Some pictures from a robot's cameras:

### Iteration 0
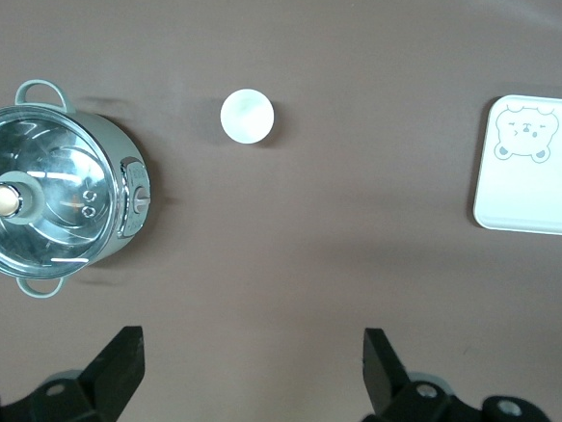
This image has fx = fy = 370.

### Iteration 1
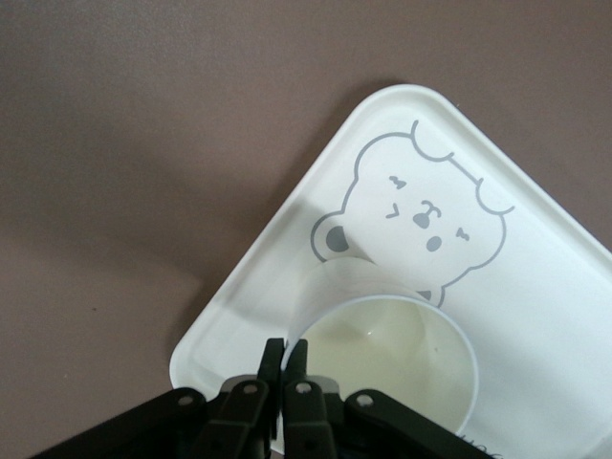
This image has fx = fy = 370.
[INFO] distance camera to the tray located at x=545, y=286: 8.9 inches
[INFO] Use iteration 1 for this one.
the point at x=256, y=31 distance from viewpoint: 6.9 inches
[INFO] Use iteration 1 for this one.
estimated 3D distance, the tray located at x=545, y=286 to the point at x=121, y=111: 10.2 inches
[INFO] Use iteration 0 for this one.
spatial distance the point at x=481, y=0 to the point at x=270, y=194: 18.0 inches
